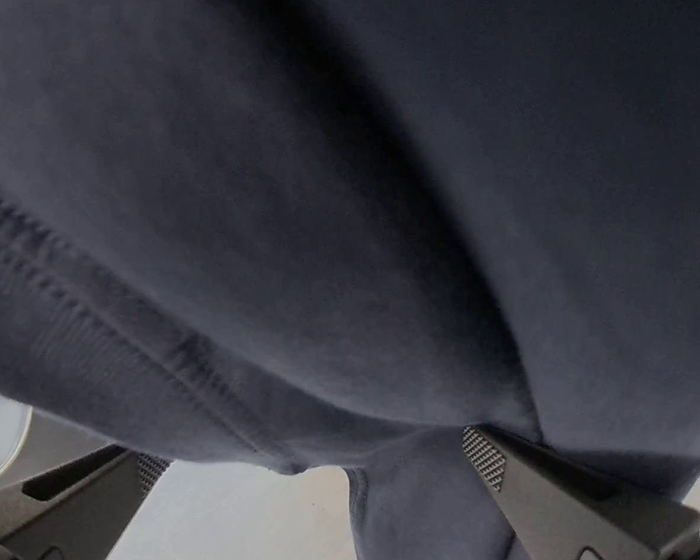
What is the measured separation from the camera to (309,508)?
0.345m

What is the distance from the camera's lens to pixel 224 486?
41.1 cm

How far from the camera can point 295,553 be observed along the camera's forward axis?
29.9 centimetres

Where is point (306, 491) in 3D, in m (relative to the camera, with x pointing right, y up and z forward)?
(-0.053, -0.288, 0.366)

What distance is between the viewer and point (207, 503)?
39.2cm

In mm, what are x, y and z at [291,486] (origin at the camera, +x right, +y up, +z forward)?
(-75, -290, 379)

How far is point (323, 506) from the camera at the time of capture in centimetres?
34.1

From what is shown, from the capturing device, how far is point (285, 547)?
1.012ft

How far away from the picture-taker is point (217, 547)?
32.8cm

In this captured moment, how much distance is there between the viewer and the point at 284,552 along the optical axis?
30.3cm

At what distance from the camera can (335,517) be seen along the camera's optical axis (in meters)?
0.324

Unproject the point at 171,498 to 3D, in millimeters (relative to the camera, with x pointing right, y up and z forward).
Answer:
(-303, -392, 418)
